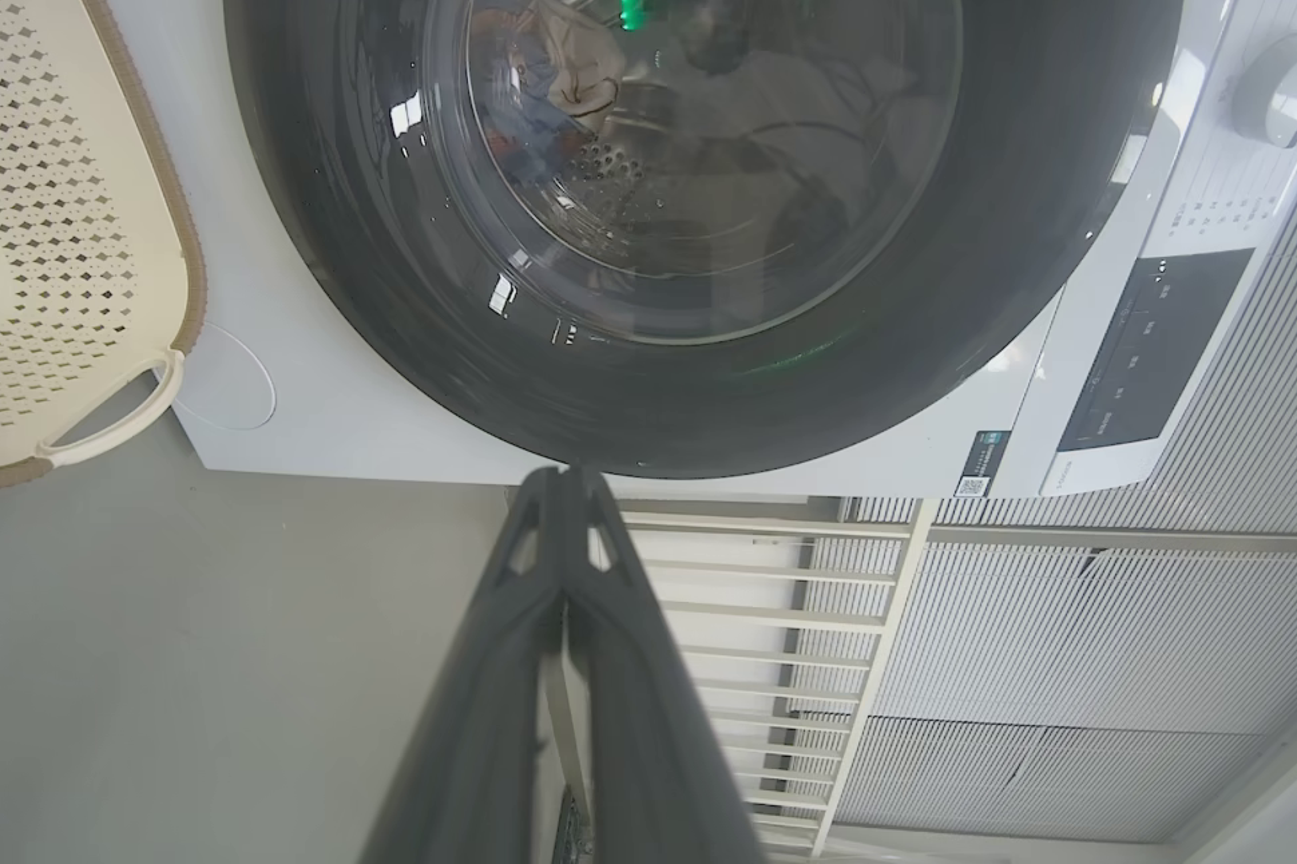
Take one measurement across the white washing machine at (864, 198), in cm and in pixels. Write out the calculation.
Physical size ≈ 65.6 cm
Endpoints: (190, 198), (1290, 198)
Apparent size = 1290 − 190 = 1100 px
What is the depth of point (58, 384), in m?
0.377
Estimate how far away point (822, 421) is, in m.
0.407
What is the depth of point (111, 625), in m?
0.499
